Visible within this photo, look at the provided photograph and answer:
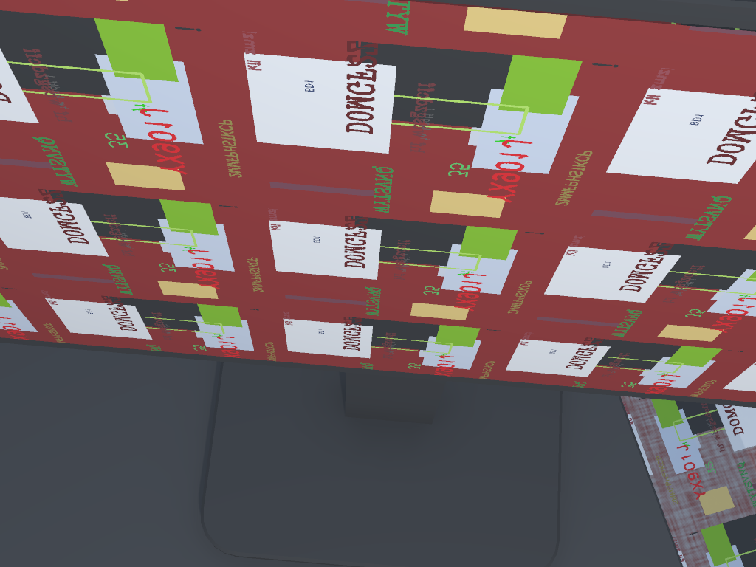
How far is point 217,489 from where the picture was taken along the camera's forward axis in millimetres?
662

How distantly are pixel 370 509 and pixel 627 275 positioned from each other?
0.310 meters

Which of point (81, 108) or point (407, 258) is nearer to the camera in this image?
point (81, 108)

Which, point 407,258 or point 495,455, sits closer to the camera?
point 407,258

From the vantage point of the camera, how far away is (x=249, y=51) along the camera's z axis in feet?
0.923

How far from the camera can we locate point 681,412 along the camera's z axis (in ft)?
5.194

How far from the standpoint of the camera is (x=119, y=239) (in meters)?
0.409

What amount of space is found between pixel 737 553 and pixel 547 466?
0.965 m

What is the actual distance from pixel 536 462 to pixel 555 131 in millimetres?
402

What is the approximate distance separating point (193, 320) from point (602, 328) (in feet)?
0.599

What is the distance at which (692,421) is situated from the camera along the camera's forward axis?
157.9 cm

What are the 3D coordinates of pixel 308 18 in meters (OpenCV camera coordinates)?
(-0.017, -0.065, 0.265)

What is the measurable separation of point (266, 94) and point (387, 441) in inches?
16.02

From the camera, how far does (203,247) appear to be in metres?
0.410

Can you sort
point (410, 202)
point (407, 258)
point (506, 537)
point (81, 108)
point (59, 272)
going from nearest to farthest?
point (81, 108), point (410, 202), point (407, 258), point (59, 272), point (506, 537)

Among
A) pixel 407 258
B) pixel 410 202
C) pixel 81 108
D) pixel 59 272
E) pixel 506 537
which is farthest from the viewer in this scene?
pixel 506 537

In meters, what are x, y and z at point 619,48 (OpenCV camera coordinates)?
(0.060, -0.058, 0.267)

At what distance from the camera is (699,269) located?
0.392 meters

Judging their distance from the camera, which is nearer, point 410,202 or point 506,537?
point 410,202

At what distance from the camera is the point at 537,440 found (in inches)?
26.77

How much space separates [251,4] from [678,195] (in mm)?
152

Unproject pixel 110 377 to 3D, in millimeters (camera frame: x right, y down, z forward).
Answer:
(-172, 61, 696)

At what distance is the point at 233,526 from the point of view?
2.148 feet
